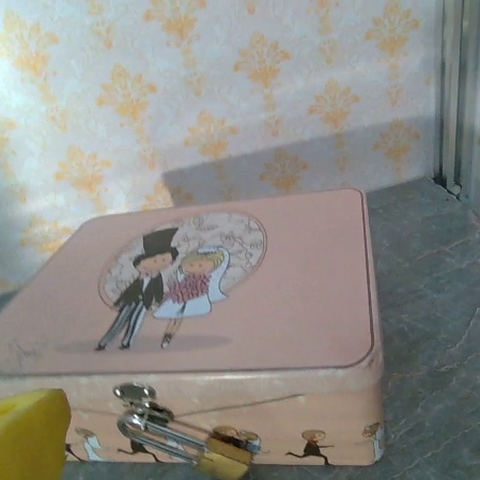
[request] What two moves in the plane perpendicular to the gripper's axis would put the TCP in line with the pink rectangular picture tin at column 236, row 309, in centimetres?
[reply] 2.4 cm to the left and 5.6 cm down
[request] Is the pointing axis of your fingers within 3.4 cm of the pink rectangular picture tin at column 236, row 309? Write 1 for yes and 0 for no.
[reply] 0
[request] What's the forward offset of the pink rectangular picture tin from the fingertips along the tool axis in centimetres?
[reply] approx. 12.5 cm
